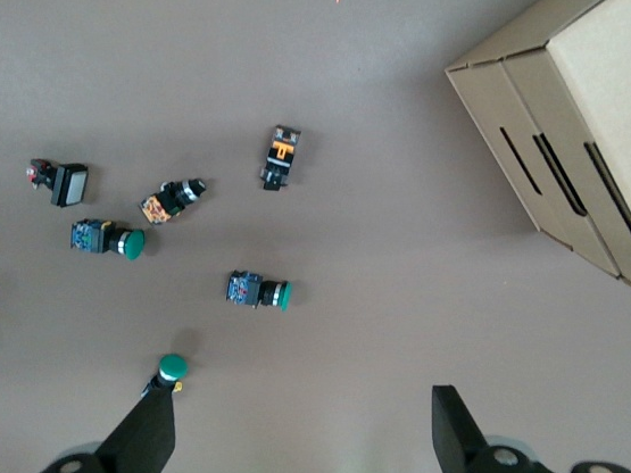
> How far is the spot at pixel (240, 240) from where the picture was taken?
about 57.2 cm
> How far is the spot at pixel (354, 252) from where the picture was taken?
about 57.4 cm
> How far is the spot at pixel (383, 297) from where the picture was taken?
about 59.2 cm
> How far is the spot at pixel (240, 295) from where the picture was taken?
about 56.5 cm
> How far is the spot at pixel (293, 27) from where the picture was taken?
about 49.5 cm
